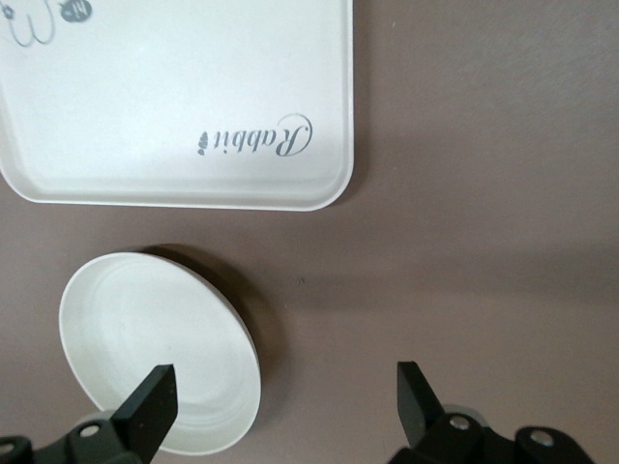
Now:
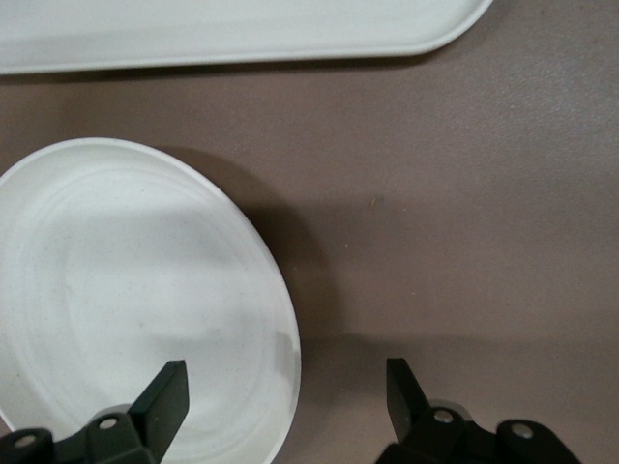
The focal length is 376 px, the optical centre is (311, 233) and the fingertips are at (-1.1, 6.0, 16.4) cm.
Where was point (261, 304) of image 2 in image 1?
[238, 338]
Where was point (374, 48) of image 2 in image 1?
[285, 207]
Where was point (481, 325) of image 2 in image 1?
[366, 351]
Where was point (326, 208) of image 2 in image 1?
[271, 283]
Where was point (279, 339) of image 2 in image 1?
[250, 358]
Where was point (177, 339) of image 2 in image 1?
[191, 355]
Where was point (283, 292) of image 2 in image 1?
[248, 333]
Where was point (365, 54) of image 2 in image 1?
[279, 210]
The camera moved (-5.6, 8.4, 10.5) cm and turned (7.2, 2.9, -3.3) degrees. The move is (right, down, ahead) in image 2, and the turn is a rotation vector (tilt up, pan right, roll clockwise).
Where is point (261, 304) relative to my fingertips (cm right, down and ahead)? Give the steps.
Match in image 1: (238, 338)
Lens distortion: small
Without the rotation = (238, 338) rotated by (-7.2, -2.9, 3.3) degrees = (207, 387)
Parallax in y = 387 - 304 = 83 px
Pixels from centre = 387 - 233 = 154 px
Depth = (focal length · move down - pixels from centre · move ahead) / parallax = (376 · 8.4 - 154 · 10.5) / 83 = (3158.4 - 1617) / 83 = 1541.4 / 83 = 18.6 cm
Right of the camera = (x - centre x) · depth / focal length = (261 - 311) · 18.6 / 376 = -2.5 cm
Down from the camera = (y - centre y) · depth / focal length = (304 - 233) · 18.6 / 376 = 3.5 cm
Offset = (right, down, depth) - fingertips = (-2.5, 3.5, 18.6) - (-1.1, 6.0, 16.4) = (-1.4, -2.5, 2.2) cm
Between the fingers? no
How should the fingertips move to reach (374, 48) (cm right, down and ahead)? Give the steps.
Match in image 1: (285, 207)
Lens distortion: small
Without the rotation = (285, 207) rotated by (-7.2, -2.9, 3.3) degrees = (266, 252)
Parallax in y = 252 - 48 = 204 px
Pixels from centre = 252 - 233 = 19 px
Depth = (focal length · move down - pixels from centre · move ahead) / parallax = (376 · 8.4 - 19 · 10.5) / 204 = (3158.4 - 199.5) / 204 = 2958.9 / 204 = 14.5 cm
Right of the camera = (x - centre x) · depth / focal length = (374 - 311) · 14.5 / 376 = 2.4 cm
Down from the camera = (y - centre y) · depth / focal length = (48 - 233) · 14.5 / 376 = -7.1 cm
Offset = (right, down, depth) - fingertips = (2.4, -7.1, 14.5) - (-1.1, 6.0, 16.4) = (3.5, -13.1, -1.9) cm
Between the fingers? no
